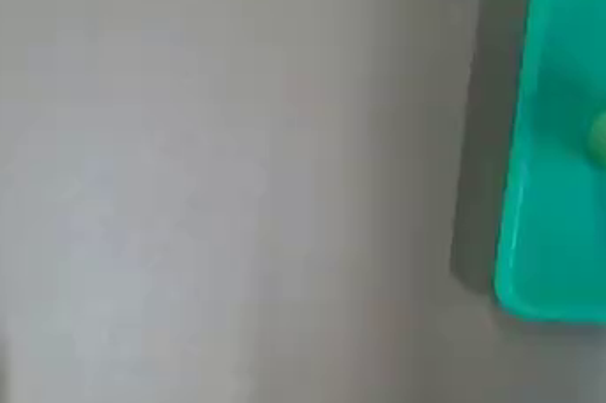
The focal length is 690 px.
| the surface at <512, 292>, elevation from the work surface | 2.6 cm. |
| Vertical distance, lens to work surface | 59.3 cm. |
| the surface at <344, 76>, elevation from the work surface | 0.0 cm. |
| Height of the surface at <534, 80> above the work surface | 3.1 cm. |
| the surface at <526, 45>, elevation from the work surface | 3.0 cm. |
